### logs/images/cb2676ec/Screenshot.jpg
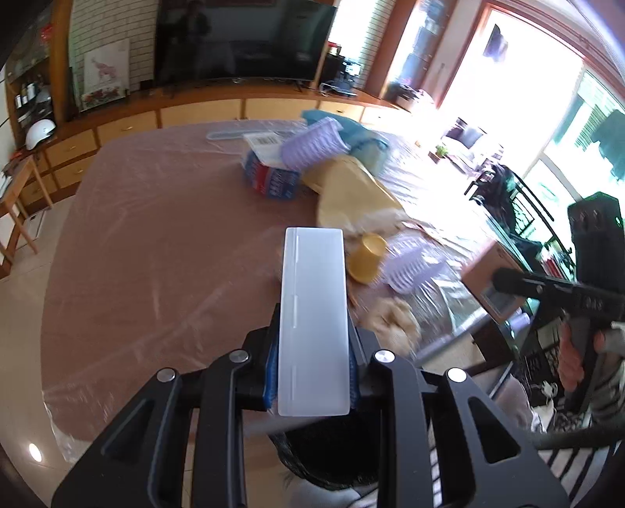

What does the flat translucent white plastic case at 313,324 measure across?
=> ~2.6 cm
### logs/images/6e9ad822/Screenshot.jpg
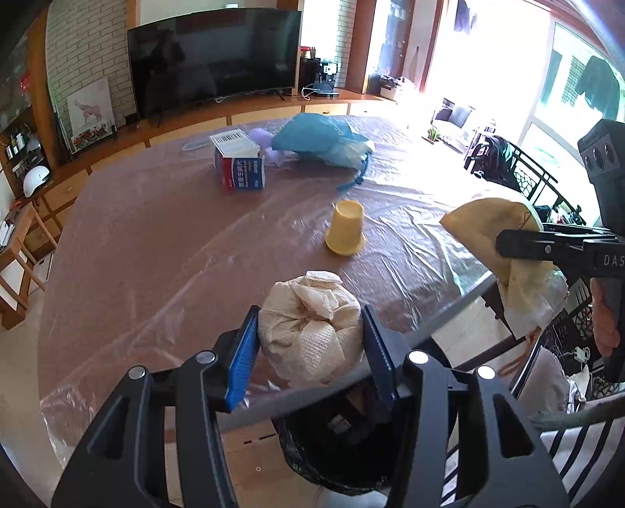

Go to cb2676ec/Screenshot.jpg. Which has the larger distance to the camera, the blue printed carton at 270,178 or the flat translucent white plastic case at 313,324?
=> the blue printed carton
